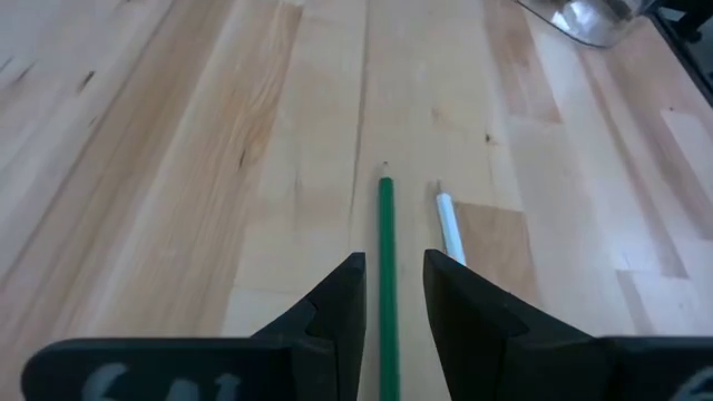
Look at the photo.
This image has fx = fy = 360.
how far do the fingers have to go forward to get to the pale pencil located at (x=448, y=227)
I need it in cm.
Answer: It's 5.7 cm.
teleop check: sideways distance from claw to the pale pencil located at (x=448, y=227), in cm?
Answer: Roughly 3.0 cm right for the pale pencil located at (x=448, y=227).
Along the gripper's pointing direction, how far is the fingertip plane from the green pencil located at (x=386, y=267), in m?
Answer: Approximately 0.037 m.
